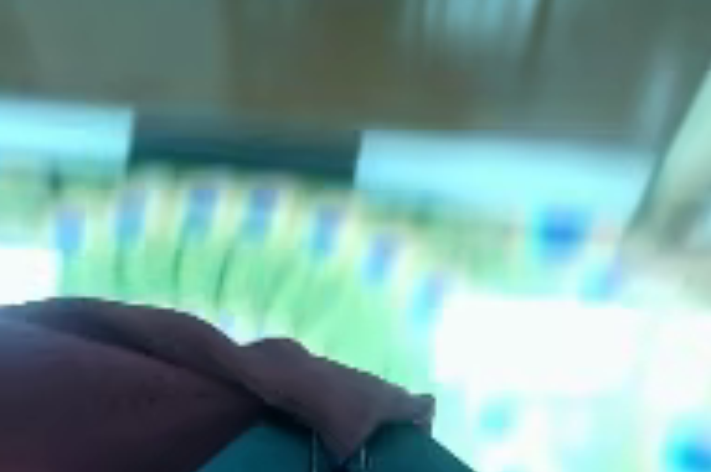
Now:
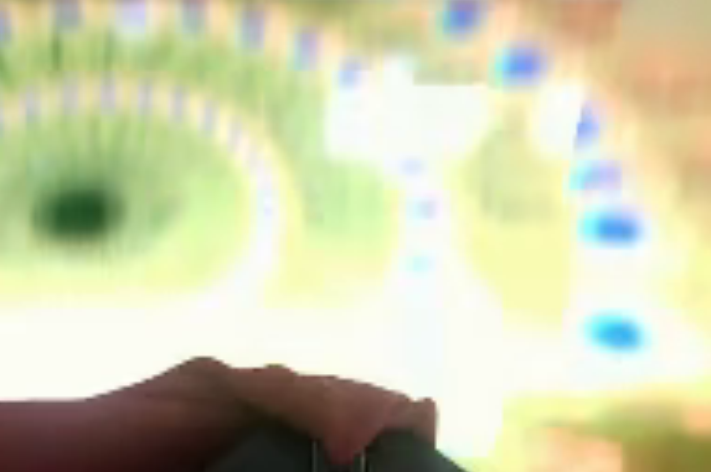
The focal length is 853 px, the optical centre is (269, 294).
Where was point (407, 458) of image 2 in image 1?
on the gripper
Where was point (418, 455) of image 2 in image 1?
on the gripper
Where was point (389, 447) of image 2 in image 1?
on the gripper
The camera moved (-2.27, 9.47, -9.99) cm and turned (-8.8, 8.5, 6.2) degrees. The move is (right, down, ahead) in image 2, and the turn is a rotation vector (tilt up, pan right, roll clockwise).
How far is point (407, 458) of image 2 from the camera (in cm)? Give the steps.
Same point in image 1: it moves with the camera, so can't triangulate
Depth: about 13.7 cm
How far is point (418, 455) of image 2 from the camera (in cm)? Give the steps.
Same point in image 1: it moves with the camera, so can't triangulate
Depth: about 13.8 cm
